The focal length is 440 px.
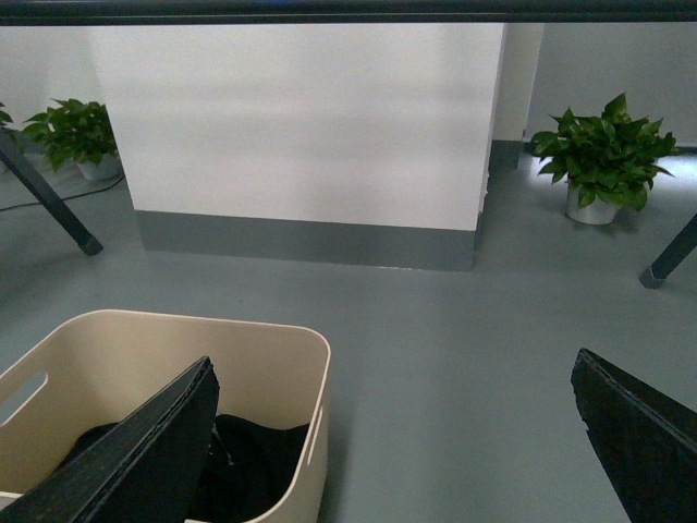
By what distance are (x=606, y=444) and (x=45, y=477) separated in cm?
66.1

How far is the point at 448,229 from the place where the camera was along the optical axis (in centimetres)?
106.0

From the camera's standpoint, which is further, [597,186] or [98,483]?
[597,186]

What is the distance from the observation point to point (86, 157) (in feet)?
5.432

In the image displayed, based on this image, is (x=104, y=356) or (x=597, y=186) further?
(x=597, y=186)

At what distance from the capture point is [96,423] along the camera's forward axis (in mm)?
615

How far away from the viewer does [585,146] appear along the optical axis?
1.238 m

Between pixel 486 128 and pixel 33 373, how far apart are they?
892 millimetres

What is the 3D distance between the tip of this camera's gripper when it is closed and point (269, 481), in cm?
51.5

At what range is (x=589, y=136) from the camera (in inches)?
49.06

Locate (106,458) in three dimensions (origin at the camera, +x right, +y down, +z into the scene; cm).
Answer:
(-3.8, 3.0, 6.7)

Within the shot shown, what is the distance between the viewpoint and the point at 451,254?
109.4cm

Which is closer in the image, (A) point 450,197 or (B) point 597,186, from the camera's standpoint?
(A) point 450,197

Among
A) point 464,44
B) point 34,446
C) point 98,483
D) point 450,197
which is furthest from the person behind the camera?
point 450,197

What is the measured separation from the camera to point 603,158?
1.222 metres

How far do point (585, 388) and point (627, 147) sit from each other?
141.7 centimetres

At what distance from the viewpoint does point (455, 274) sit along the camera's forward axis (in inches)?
43.70

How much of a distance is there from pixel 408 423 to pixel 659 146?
1.111 metres

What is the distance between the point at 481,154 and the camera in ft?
3.127

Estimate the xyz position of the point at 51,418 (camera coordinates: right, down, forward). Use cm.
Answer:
(-37.5, 19.2, 54.2)

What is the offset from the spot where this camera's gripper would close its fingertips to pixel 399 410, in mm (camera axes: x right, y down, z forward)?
(77, 221, 635)

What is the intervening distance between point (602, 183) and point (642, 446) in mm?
1350

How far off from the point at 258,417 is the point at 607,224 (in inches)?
48.51

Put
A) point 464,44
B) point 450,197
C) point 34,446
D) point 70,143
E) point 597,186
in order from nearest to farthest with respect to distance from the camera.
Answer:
point 34,446 < point 464,44 < point 450,197 < point 597,186 < point 70,143

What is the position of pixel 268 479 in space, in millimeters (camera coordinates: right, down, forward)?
(-101, 268, 542)

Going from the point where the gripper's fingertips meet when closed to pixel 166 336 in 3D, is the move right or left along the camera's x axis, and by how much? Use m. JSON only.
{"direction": "left", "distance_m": 0.257}

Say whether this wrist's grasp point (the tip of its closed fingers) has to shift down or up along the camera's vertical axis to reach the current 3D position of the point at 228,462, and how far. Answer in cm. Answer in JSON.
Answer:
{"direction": "down", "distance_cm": 24.2}
